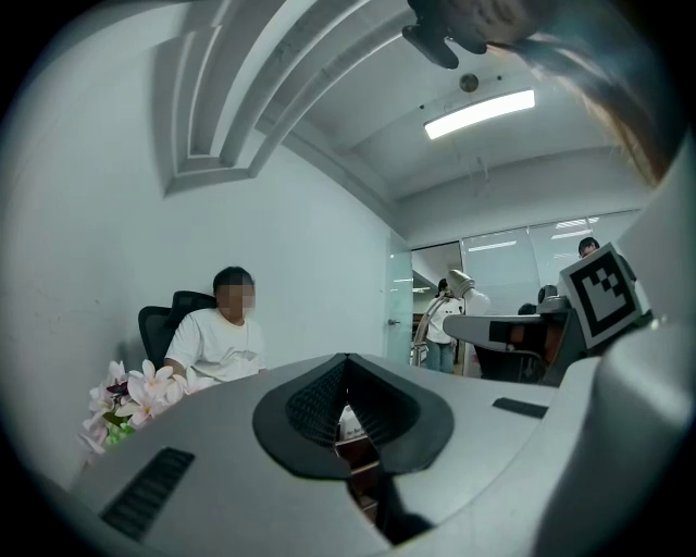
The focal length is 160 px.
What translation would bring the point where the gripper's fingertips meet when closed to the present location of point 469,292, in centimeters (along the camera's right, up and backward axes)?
(25.0, 1.9, -19.0)

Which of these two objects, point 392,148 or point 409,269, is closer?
point 392,148

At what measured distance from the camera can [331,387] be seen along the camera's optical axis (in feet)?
0.278

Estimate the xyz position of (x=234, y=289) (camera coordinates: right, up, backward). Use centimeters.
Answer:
(-52.1, -6.5, -67.4)

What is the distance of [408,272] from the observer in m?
2.773

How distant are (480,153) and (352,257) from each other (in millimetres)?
2633

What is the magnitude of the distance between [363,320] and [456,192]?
273.5 centimetres

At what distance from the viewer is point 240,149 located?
82.3cm

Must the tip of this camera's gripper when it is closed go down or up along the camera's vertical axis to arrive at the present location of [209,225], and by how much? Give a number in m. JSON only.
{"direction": "up", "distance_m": 0.367}

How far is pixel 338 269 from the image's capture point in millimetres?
1607

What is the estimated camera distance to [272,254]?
1.129 meters

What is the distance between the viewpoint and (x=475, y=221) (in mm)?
2191

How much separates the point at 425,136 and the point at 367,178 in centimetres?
109.0

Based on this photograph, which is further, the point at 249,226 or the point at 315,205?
the point at 315,205

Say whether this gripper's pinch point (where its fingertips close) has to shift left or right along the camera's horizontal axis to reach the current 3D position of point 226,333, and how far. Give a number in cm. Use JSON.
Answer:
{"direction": "left", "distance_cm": 55.5}

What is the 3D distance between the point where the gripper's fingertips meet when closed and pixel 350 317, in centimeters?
158.6

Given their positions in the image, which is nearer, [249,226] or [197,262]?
[197,262]

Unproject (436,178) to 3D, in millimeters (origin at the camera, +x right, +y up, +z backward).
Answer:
(1613, 1748, -2492)

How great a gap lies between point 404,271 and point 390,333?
1.056 m

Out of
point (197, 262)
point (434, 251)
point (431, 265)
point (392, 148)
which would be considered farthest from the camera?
point (431, 265)

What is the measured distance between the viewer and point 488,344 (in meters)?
0.116

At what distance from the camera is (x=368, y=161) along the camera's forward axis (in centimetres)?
235.4

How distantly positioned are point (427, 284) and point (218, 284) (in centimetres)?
416.1

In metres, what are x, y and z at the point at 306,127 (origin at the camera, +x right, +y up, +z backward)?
(-0.507, 1.847, -1.603)

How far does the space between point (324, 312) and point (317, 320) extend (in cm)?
10.4

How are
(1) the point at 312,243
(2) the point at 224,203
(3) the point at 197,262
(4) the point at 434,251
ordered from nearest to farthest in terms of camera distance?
(3) the point at 197,262 < (2) the point at 224,203 < (1) the point at 312,243 < (4) the point at 434,251

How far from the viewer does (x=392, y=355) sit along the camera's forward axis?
7.014 feet
